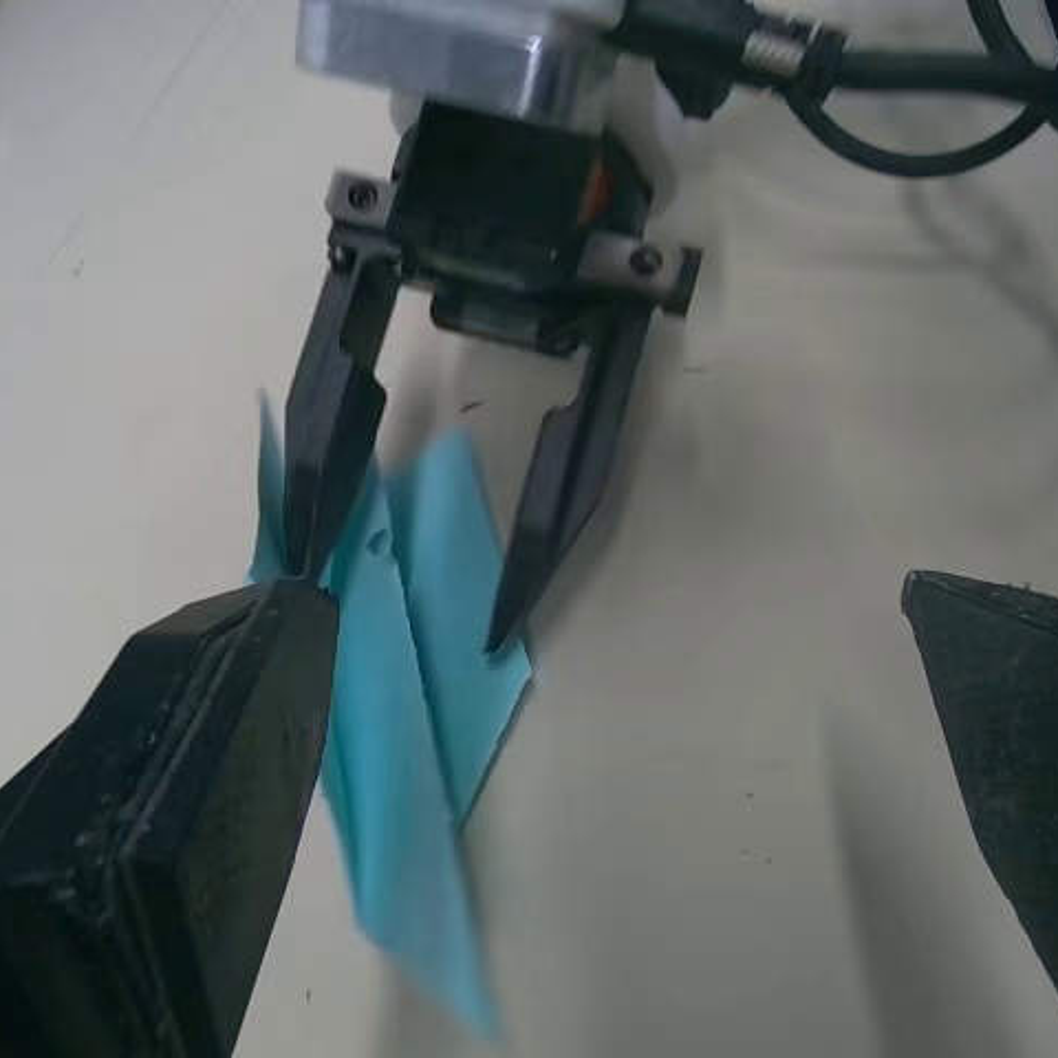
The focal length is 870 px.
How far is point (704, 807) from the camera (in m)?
0.164
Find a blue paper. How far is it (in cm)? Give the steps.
Pixel: (422, 704)
Endpoints: (423, 989), (429, 450)
Apparent span = √((429 − 423)² + (989 − 450)²) = 539 px
Physical span ≈ 12.0 cm
Depth = focal length × physical span ÷ apparent span = 870 × 12.0 ÷ 539 = 19.4 cm
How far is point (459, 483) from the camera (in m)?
0.210
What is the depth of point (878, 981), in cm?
13.7
